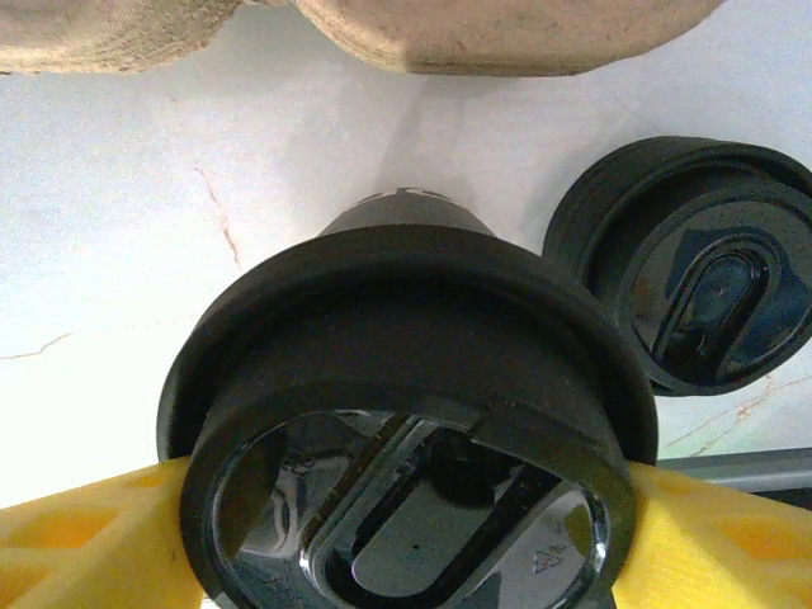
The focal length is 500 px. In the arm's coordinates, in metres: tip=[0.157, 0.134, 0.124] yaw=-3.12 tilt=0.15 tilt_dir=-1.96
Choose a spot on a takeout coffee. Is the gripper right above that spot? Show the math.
Takeout coffee: pixel (406, 343)
Spot straight below the gripper: (410, 482)
Error right in the picture ≈ -0.001 m
Error up in the picture ≈ 0.034 m
Picture right, in the arm's axes = (cos(yaw), sin(yaw)) = (cos(-3.12), sin(-3.12)) = (-1.000, -0.022)
Picture up, in the arm's axes = (-sin(yaw), cos(yaw)) = (0.022, -1.000)
Move = error right × picture right + error up × picture up = -0.001 × (-1.000, -0.022) + 0.034 × (0.022, -1.000) = (0.002, -0.034) m
Goal = tip + move = (0.157, 0.134) + (0.002, -0.034) = (0.159, 0.100) m
Distance to move = √(0.002² + (-0.034)²) = 0.034 m
Lined up (within 0.02 m)? 0.034 ≥ 0.02, so no
